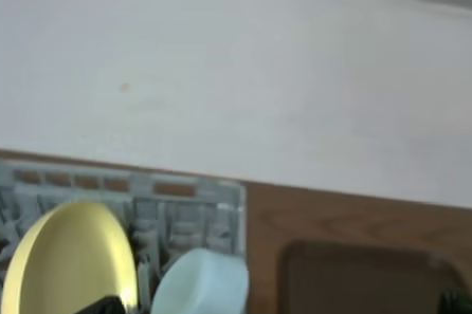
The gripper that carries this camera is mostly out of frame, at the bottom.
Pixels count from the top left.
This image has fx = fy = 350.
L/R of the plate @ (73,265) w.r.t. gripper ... Left
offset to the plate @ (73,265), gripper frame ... 7.9 inches to the left, then 5.6 inches down, then 7.8 inches forward
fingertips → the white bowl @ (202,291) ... 9.9 inches
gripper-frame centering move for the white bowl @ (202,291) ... 2.8 inches to the left, then 6.2 inches down
